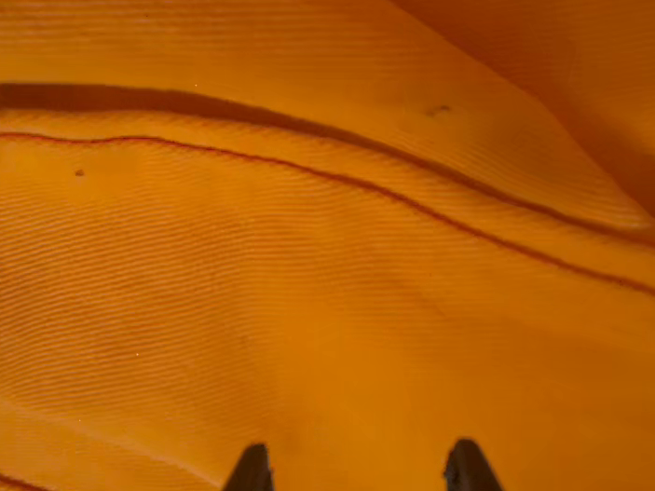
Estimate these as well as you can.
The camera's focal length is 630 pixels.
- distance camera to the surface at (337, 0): 0.099 m
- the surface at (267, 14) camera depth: 0.096 m
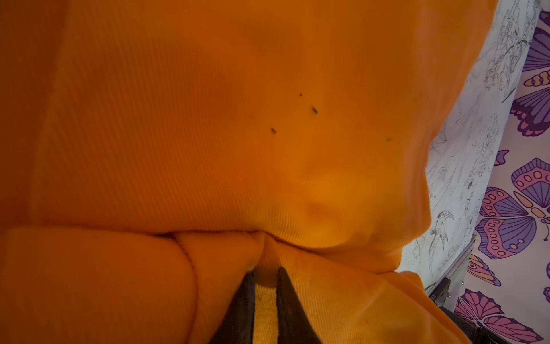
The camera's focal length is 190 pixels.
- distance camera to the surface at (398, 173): 0.131 m
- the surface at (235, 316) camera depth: 0.064 m
